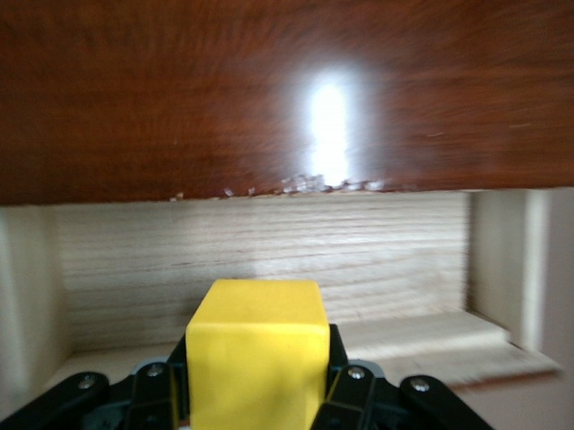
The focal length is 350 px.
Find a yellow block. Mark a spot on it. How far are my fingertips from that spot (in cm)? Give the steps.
Where the fingertips would meet: pixel (266, 342), depth ≈ 16.4 cm
Yellow block: pixel (257, 333), depth ≈ 11.9 cm
Ahead = object depth − fingertip depth = 11.9 − 16.4 = -4.5 cm
Right of the fingertips ≈ 0.0 cm
Down from the fingertips ≈ -1.9 cm
Total distance = √(ahead² + right² + down²) = √((-4.5)² + 0.0² + (-1.9)²) = 4.9 cm
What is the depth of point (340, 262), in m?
0.26
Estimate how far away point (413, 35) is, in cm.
16.1
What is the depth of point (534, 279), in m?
0.23
